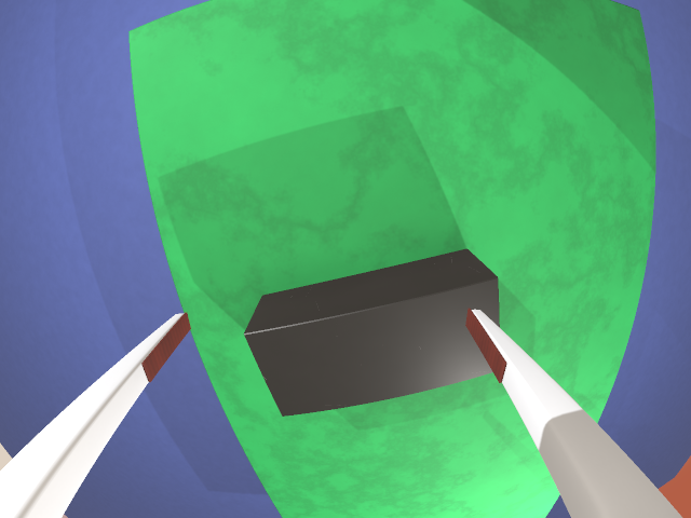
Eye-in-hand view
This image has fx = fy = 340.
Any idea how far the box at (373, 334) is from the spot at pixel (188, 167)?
21.5cm.

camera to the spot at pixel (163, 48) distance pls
23.3cm.

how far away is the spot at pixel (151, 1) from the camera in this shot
90.5cm.

